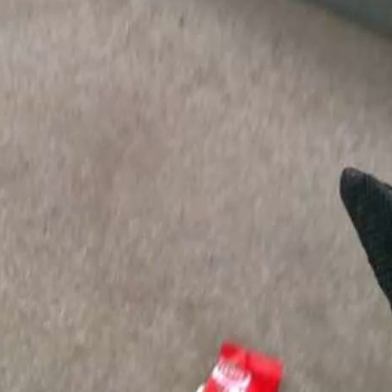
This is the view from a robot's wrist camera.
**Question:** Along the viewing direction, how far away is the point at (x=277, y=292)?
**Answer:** ~271 mm

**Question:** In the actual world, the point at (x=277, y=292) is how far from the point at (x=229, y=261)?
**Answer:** ~32 mm

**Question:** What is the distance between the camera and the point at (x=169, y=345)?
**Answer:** ~248 mm

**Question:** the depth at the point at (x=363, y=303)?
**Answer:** ~279 mm

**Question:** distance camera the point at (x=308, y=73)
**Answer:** ~333 mm

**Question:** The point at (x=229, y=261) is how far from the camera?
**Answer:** ~272 mm

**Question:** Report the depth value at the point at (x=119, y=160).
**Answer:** ~281 mm

